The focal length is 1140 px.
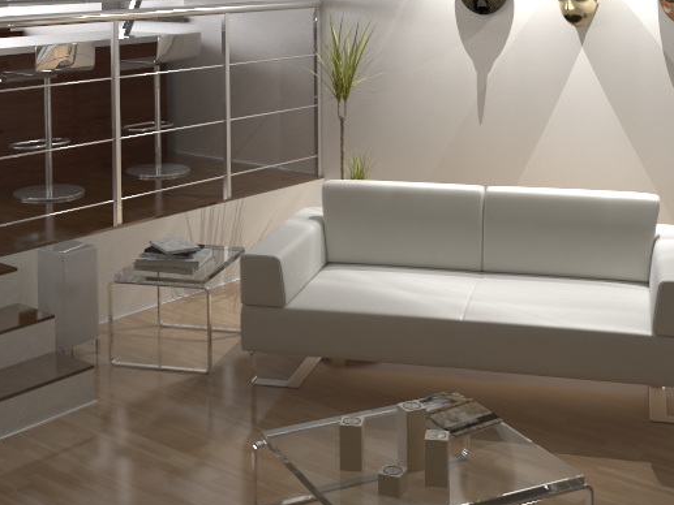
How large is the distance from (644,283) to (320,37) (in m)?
2.58

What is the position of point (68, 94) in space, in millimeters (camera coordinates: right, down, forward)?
(-1617, -936, 6827)

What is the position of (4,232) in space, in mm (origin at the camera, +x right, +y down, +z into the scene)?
(-1581, -98, 5536)

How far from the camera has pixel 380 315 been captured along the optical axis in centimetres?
455

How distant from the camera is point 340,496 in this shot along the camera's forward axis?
135 inches

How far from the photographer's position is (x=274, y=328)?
4669 millimetres

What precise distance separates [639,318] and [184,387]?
184 centimetres

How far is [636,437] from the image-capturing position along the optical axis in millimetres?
4391

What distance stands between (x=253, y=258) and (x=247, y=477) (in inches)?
34.6

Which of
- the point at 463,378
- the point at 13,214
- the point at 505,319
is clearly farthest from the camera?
the point at 13,214

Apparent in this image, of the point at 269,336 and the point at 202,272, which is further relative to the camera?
the point at 202,272

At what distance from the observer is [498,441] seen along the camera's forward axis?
3752 mm

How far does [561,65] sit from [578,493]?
2.39m

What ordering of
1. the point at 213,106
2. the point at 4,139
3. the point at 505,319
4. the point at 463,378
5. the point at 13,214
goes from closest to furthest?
the point at 505,319, the point at 463,378, the point at 13,214, the point at 4,139, the point at 213,106

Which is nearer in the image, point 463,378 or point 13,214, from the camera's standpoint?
point 463,378

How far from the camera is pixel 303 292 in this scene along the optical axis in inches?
189

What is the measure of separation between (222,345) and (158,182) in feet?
5.21

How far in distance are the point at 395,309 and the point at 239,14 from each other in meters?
3.05

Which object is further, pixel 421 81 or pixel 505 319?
pixel 421 81

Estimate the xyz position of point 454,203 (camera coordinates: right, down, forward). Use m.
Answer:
(0.51, -0.21, 5.04)

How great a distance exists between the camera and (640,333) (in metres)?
4.32

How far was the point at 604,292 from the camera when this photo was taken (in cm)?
472

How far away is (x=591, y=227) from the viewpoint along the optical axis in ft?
16.0
